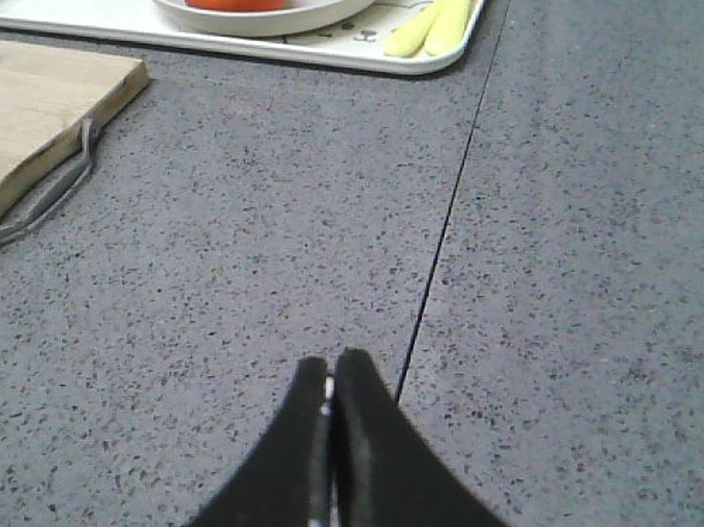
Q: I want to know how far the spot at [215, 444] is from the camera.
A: The depth of the spot at [215, 444] is 257 millimeters.
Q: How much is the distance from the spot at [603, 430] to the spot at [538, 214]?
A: The spot at [603, 430] and the spot at [538, 214] sit about 117 millimeters from each other.
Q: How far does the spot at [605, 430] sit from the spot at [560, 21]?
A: The Euclidean distance from the spot at [560, 21] to the spot at [605, 430] measures 322 millimeters.
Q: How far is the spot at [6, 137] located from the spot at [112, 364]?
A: Measured point to point, the spot at [6, 137] and the spot at [112, 364] are 171 millimeters apart.
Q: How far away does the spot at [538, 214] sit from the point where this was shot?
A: In this image, the depth of the spot at [538, 214] is roughly 338 millimeters.
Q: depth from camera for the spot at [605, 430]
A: The depth of the spot at [605, 430] is 256 millimeters.
